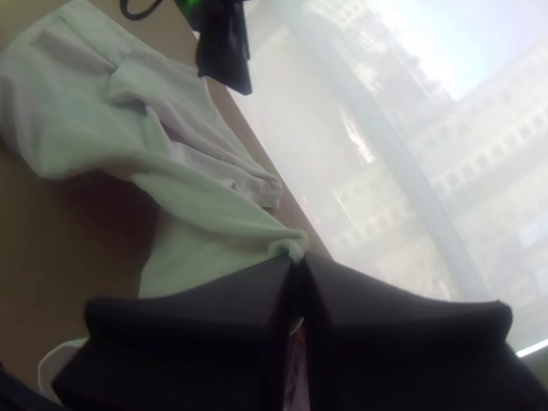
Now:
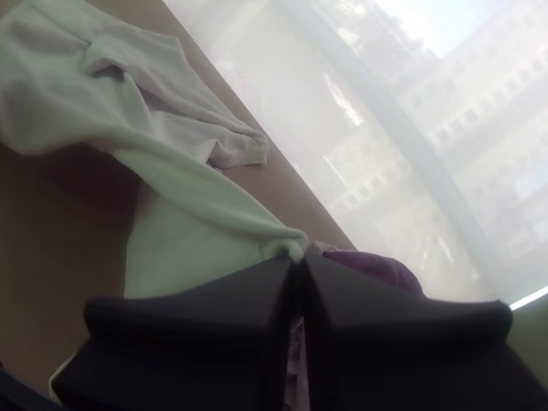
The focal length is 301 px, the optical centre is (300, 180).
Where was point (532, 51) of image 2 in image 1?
[547, 97]
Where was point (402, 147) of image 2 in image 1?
[411, 187]
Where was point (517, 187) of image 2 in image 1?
[521, 233]
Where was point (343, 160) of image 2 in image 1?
[352, 197]
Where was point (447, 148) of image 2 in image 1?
[455, 192]
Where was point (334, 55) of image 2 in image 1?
[351, 90]
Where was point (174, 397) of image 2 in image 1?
on the gripper
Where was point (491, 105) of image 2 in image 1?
[503, 151]
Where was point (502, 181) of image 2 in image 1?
[507, 227]
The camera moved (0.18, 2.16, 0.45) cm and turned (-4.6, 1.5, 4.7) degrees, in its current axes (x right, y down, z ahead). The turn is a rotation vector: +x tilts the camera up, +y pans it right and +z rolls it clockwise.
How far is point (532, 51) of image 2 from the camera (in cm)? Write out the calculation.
In image 1: (547, 97)
Lens distortion: too large to triangulate
Depth ~ 47.2 cm
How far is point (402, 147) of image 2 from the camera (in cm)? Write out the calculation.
In image 1: (411, 187)
Lens distortion: too large to triangulate
Depth ~ 69.8 cm
